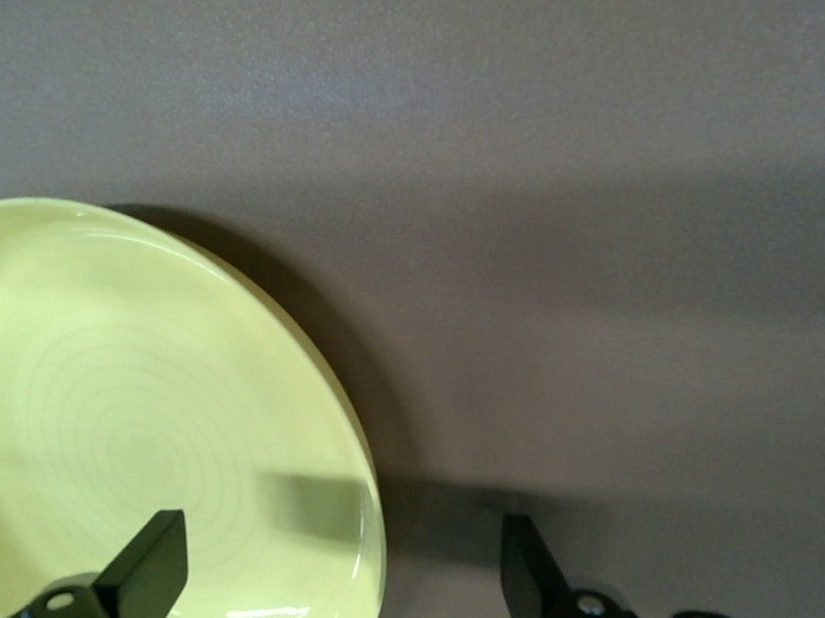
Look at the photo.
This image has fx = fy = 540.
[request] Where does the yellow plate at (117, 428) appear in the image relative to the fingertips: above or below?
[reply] Above.
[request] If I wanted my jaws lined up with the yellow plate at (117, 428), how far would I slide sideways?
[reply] Left 78 mm.
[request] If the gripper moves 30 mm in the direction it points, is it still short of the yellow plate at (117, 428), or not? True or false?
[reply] False.
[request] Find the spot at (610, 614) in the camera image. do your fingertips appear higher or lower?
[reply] Higher.
